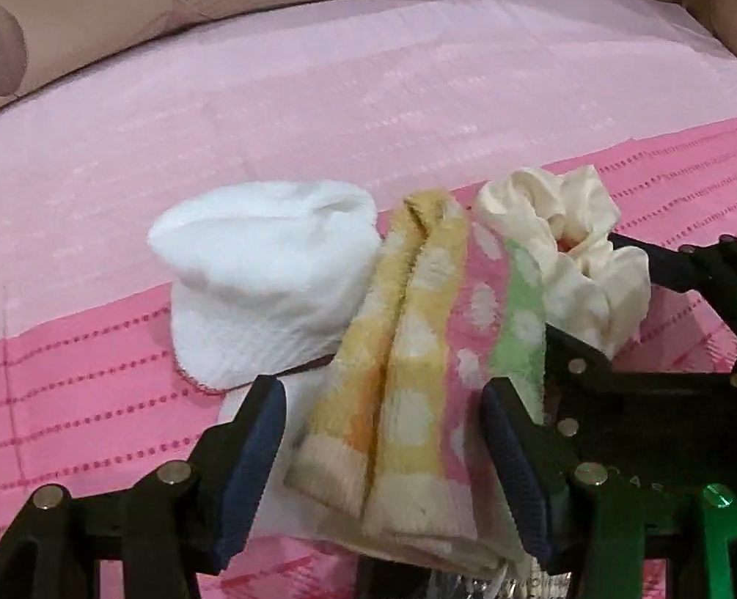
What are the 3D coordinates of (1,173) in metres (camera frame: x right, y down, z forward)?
(-0.247, -0.077, 0.217)

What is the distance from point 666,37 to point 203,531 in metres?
0.542

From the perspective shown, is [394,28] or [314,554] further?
[394,28]

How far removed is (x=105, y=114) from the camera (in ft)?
0.786

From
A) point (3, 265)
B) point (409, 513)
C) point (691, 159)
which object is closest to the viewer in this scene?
point (409, 513)

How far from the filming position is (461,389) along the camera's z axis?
0.119 m

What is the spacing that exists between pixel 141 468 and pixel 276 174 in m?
0.157

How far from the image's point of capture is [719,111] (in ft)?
0.950

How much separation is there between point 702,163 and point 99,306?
1.299ft

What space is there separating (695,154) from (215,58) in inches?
14.09

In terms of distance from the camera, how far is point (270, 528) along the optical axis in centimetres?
15.0

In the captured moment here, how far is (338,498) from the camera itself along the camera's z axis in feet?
0.354

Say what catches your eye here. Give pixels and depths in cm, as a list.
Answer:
- folded polka-dot towel (434, 345): 12.1 cm

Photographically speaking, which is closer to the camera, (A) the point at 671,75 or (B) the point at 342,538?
(B) the point at 342,538

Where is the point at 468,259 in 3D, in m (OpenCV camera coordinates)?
(0.033, -0.013, 0.143)

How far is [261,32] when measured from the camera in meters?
0.279

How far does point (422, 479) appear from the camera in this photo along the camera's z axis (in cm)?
10.6

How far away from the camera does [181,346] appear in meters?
0.151
